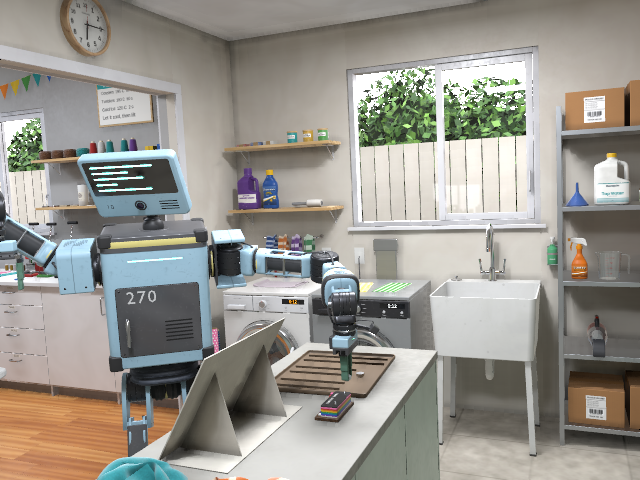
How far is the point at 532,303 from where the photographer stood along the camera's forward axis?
310.3 centimetres

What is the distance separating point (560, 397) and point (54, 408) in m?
3.381

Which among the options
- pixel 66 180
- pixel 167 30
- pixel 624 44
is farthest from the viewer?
pixel 66 180

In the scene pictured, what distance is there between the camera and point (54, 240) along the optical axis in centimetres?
513.2

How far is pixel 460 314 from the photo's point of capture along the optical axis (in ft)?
10.668

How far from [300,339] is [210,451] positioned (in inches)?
86.72

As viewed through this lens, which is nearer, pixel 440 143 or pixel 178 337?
pixel 178 337

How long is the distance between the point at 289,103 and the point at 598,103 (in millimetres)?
1977

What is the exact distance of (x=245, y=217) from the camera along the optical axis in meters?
4.394

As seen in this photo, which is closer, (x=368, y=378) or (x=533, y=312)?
(x=368, y=378)

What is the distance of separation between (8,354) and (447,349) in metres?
3.409

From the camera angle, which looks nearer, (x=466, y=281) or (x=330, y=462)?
(x=330, y=462)

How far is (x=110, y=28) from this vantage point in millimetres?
3125

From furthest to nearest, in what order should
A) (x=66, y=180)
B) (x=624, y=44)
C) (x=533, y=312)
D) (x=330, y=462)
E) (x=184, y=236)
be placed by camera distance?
(x=66, y=180) → (x=624, y=44) → (x=533, y=312) → (x=184, y=236) → (x=330, y=462)

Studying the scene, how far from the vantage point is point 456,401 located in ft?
12.906

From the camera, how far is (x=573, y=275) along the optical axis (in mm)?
3281

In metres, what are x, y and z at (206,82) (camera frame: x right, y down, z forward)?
(-0.761, -1.056, 4.027)

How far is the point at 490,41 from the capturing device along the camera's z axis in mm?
3620

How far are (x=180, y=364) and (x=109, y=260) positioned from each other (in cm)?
44.3

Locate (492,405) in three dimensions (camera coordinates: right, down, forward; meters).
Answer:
(1.105, 1.060, 3.846)

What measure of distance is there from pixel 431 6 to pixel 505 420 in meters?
2.581

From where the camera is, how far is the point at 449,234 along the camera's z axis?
383.6cm

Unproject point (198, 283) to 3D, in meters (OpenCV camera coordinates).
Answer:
(-0.402, 0.144, 1.987)
